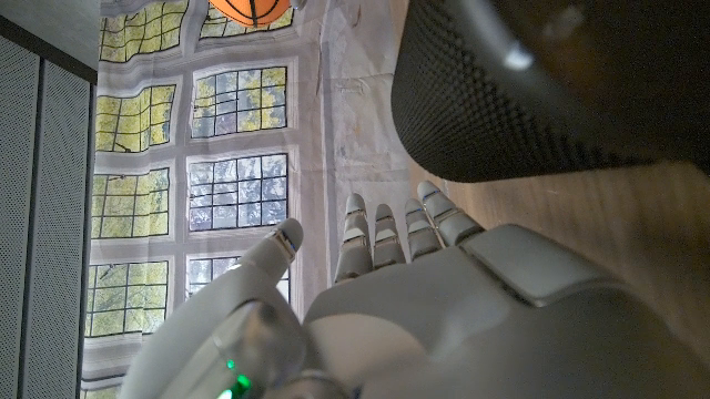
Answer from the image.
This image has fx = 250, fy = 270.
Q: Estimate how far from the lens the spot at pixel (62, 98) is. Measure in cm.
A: 122.9 cm
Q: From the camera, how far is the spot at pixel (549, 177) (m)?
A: 0.133 m
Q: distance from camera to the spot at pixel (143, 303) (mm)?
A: 670 mm
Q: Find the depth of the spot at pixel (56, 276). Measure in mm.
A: 1085 mm
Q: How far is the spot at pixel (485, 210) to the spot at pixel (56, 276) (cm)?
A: 167.9 cm
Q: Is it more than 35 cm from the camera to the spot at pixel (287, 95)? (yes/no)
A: yes
